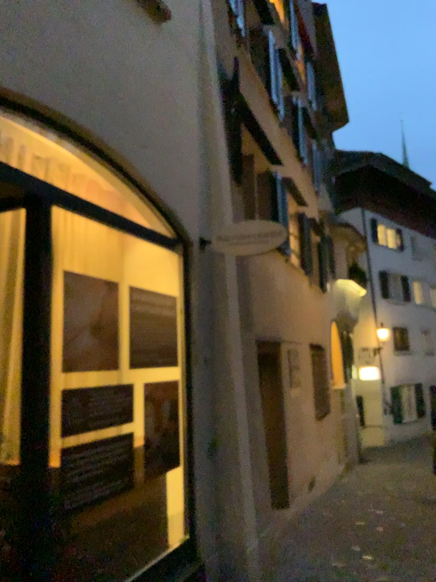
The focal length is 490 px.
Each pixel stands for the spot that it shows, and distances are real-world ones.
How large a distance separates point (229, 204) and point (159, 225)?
108 cm

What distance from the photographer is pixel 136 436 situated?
2906 millimetres

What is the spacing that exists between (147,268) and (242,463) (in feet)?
5.80

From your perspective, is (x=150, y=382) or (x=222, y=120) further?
(x=222, y=120)

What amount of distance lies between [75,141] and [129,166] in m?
0.50

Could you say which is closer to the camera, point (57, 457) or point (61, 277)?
point (57, 457)

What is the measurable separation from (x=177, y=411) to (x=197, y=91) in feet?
8.91

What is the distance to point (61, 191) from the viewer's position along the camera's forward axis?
2.55 m

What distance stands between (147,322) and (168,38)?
223cm

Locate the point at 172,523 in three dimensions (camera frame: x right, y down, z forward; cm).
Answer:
(-31, 164, 337)

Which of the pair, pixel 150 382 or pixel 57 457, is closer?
pixel 57 457

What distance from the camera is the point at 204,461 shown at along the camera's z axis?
375 cm

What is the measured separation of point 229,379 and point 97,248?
4.92 ft

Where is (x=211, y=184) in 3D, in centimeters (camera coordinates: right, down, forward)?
(-5, -87, 422)

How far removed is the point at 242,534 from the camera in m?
3.88

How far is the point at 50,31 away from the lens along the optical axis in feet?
8.14

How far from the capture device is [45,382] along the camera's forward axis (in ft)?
7.50

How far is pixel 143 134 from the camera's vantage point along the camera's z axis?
3.28m

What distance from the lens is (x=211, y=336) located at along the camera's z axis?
394cm

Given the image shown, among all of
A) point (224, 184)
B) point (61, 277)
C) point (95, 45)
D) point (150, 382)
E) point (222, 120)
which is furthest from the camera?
point (222, 120)

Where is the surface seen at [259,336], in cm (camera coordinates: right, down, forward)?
(39, 49, 459)

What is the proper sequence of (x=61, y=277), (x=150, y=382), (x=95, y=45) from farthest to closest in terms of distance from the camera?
(x=150, y=382)
(x=95, y=45)
(x=61, y=277)

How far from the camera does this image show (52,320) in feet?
7.79
